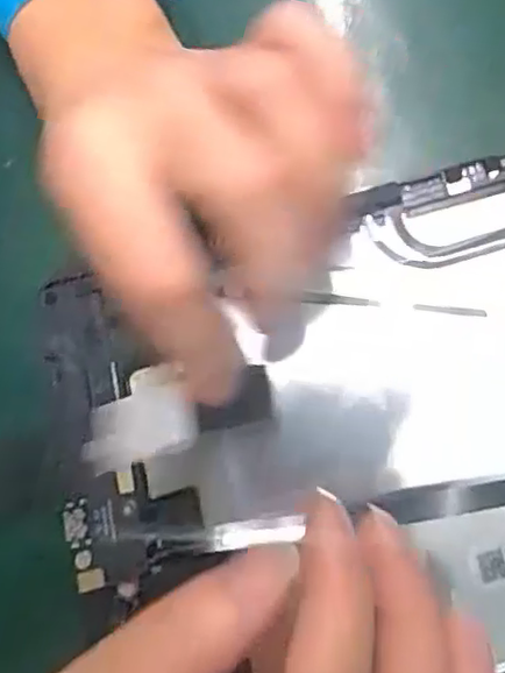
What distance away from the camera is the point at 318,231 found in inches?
6.34

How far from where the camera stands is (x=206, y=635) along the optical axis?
0.179m

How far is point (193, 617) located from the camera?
0.181m

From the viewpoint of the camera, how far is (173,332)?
0.168 meters

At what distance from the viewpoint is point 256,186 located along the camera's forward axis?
15.3 centimetres

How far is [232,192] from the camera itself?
15.5 centimetres

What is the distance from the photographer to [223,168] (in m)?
0.155
